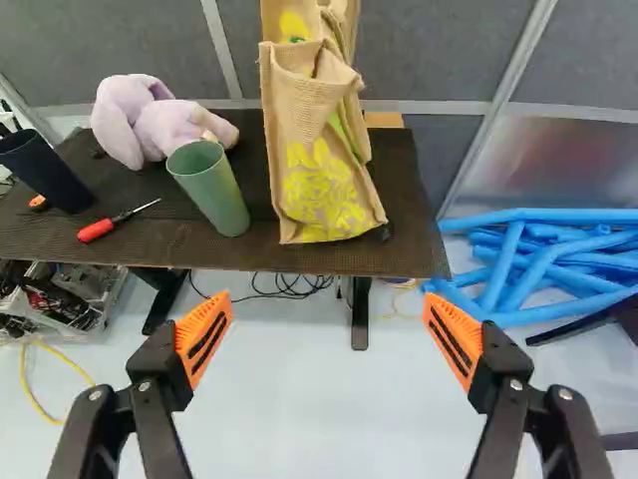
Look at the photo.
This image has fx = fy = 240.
Need the farther of pixel column 484, row 347 and the bag at column 325, row 174 from the camera. The bag at column 325, row 174
What distance is the green cup at column 208, row 190 from the camera at? Roughly 380 millimeters
Depth of pixel column 595, row 375 from the viewer? Roughly 870 millimeters
